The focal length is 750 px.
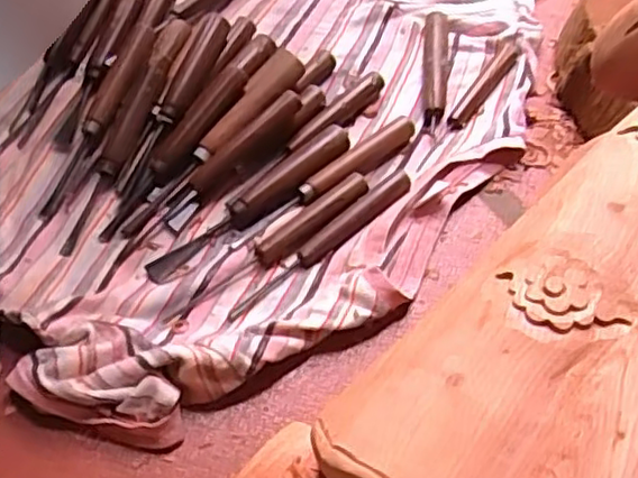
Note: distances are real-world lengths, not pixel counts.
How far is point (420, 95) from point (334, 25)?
0.12 metres

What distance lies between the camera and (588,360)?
0.886ft

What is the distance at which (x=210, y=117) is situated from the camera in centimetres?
60.3

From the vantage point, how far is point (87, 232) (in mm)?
562

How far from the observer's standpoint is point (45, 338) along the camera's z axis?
484 mm

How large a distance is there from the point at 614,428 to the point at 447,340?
0.216 ft

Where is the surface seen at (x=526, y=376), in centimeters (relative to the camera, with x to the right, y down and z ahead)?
(7.4, 4.9, 26.4)

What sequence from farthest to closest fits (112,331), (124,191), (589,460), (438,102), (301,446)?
(438,102)
(124,191)
(112,331)
(301,446)
(589,460)

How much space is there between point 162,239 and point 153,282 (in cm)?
3.8

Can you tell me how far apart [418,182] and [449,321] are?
1.042 feet

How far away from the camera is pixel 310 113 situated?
2.068ft

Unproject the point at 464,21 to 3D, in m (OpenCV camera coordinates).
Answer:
(0.142, -0.212, 0.733)

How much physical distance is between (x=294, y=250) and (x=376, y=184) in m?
0.09

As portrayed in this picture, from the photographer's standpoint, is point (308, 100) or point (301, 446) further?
point (308, 100)

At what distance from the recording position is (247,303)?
21.30 inches

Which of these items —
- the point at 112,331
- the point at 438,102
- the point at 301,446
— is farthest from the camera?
the point at 438,102

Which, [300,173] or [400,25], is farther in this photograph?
[400,25]

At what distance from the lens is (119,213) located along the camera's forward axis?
0.57 meters

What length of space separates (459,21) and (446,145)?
6.53 inches

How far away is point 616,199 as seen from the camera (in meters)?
0.31

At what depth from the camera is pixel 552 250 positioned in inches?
11.66

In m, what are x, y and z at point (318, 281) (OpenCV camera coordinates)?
(0.000, 0.031, 0.550)

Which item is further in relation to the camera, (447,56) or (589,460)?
(447,56)
